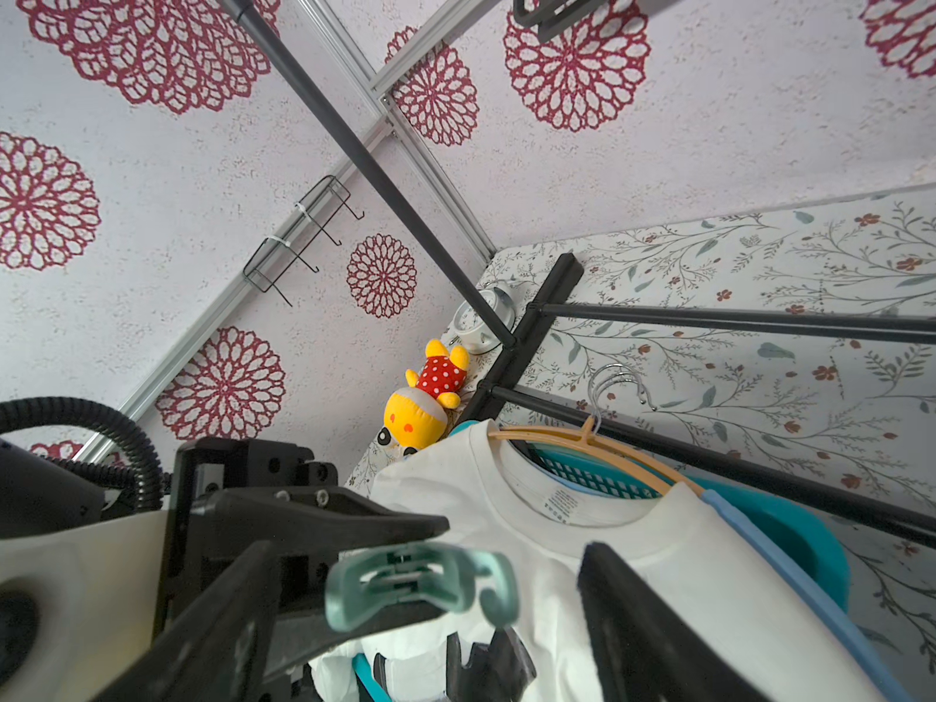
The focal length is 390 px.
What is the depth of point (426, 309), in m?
0.932
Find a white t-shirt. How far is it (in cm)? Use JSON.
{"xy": [671, 537], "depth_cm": 25.5}
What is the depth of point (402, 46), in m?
0.694
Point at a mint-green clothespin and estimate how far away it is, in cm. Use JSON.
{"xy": [386, 576], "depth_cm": 12.2}
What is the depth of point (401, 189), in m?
0.868
